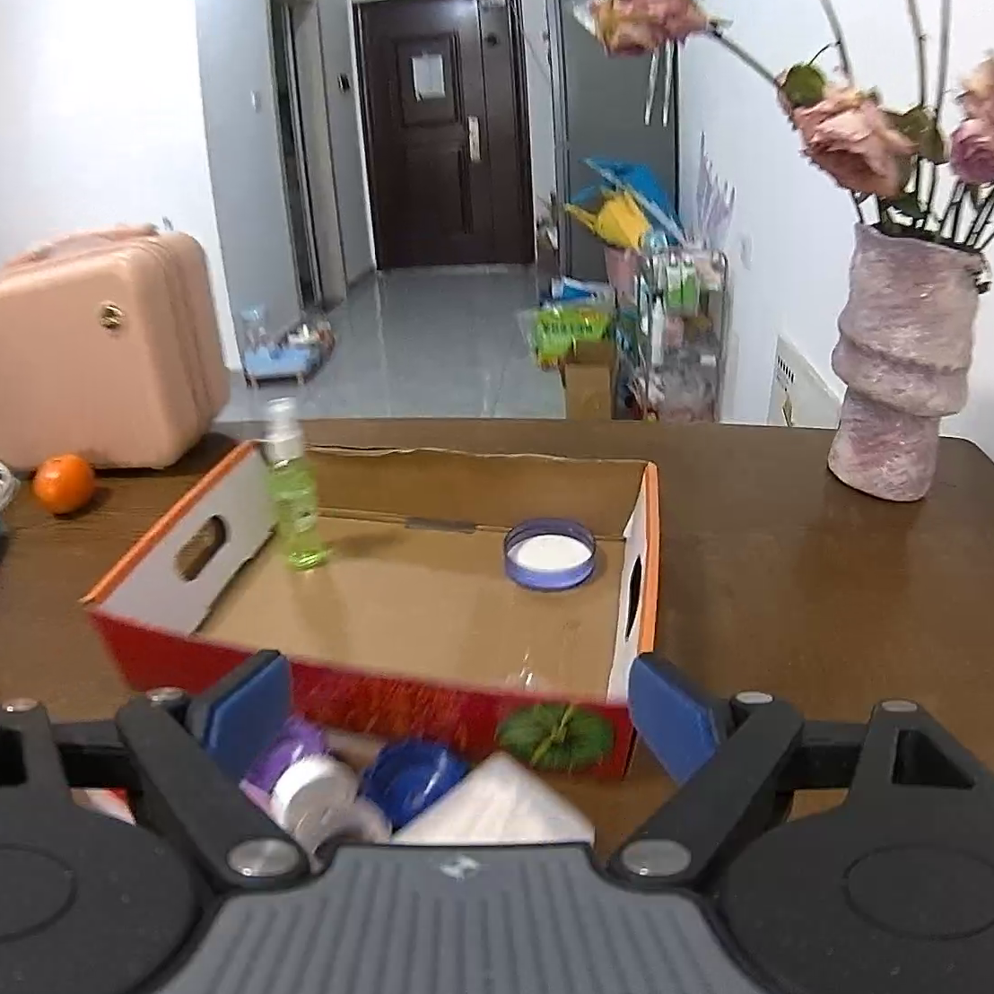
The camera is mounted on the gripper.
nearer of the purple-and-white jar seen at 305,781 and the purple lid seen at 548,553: purple-and-white jar
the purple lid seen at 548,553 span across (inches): 3
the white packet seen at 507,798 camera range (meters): 0.27
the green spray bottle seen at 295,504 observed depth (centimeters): 47
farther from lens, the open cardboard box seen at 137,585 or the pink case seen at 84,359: pink case
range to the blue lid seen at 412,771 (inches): 13
